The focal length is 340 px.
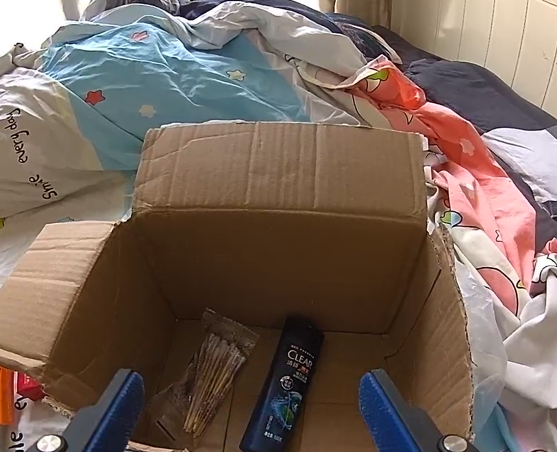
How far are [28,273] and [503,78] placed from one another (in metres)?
1.272

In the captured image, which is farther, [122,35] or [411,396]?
[122,35]

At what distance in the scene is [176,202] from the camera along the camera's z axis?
0.256 m

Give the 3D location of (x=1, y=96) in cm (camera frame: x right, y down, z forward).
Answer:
(-51.9, -28.7, 45.7)

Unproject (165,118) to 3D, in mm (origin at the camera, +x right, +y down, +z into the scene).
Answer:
(-180, -182, 513)

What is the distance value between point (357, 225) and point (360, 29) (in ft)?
3.152

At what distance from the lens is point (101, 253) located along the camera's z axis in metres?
0.228

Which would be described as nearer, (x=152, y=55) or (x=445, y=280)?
(x=445, y=280)

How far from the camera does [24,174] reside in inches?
18.48

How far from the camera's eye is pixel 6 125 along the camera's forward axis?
1.452 ft

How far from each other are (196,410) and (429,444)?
0.246 m

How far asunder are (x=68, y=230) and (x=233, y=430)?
23.1 cm

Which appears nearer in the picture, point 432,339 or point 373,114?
point 432,339

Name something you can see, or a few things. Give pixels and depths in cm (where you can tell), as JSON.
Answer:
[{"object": "white headboard", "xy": [551, 48]}, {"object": "dark blue shampoo bottle", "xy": [285, 391], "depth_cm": 26.4}, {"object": "pillow", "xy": [544, 169]}, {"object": "open cardboard box", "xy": [277, 218], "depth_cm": 24.7}, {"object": "crumpled star-print quilt", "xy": [149, 71], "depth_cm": 48.6}]

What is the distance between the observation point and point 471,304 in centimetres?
25.5

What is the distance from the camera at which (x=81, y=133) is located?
48.0 centimetres

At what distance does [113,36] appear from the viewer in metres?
0.498

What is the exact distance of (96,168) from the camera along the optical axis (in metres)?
0.515
